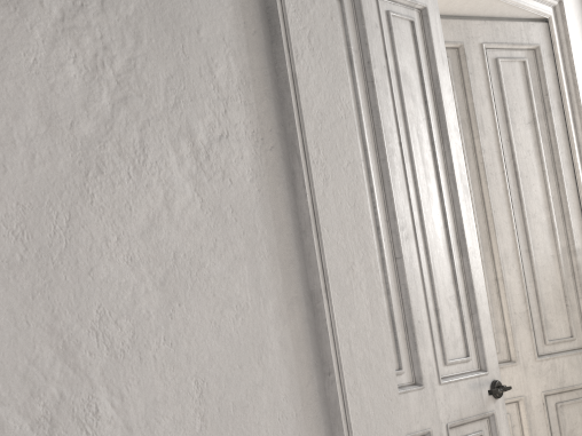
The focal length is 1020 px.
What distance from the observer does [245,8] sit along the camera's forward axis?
350 cm

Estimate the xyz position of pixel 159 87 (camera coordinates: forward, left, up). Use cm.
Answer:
(312, 39, 39)

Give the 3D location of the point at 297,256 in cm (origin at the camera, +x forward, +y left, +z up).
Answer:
(342, -2, -13)

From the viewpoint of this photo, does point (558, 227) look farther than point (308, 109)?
Yes

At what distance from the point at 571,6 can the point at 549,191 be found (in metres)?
1.15

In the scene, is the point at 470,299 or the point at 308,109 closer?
the point at 308,109

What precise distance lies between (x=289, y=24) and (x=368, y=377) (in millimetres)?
1276

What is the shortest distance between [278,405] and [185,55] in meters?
1.14

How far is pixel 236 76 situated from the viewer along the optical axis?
339cm

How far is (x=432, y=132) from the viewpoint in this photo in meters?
4.30

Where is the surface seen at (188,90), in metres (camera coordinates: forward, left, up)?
(3.21, 0.31, 0.39)

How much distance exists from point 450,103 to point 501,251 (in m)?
0.89

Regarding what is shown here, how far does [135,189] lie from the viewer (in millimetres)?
2962

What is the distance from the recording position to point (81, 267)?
276 centimetres

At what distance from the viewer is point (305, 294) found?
3414mm

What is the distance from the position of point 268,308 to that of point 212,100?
2.25 feet

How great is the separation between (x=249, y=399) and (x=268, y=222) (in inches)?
23.5

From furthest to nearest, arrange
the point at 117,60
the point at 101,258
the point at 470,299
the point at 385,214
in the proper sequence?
the point at 470,299, the point at 385,214, the point at 117,60, the point at 101,258

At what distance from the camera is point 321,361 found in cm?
340

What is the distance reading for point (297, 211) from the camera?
347 cm

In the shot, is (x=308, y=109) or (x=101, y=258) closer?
(x=101, y=258)

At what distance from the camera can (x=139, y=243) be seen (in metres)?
2.93

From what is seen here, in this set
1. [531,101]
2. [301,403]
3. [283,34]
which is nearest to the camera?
[301,403]
